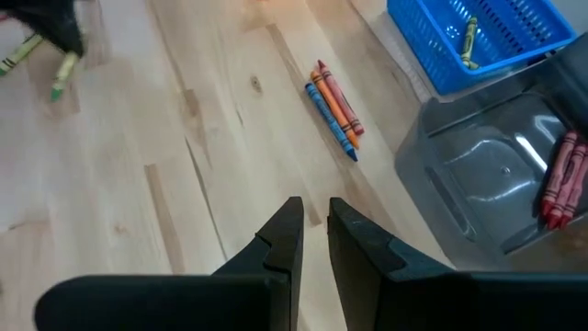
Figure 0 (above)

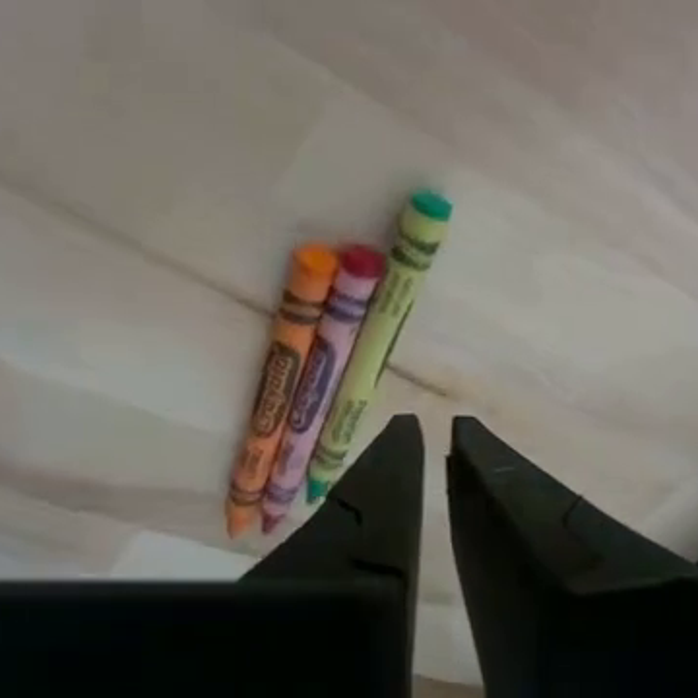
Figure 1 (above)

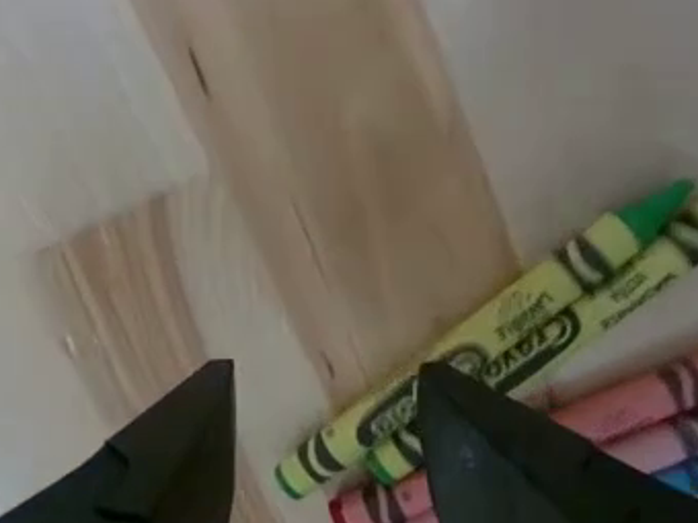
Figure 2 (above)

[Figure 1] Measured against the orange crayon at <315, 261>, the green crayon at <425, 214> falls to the right in the image.
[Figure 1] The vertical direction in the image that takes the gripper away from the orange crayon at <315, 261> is down.
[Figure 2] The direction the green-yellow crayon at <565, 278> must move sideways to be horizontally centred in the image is left.
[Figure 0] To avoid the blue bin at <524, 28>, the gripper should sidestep left.
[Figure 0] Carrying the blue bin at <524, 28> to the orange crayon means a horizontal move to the left in the frame.
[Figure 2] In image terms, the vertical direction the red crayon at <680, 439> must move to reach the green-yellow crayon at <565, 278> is up.
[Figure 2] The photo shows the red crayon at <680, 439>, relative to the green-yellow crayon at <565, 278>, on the right.
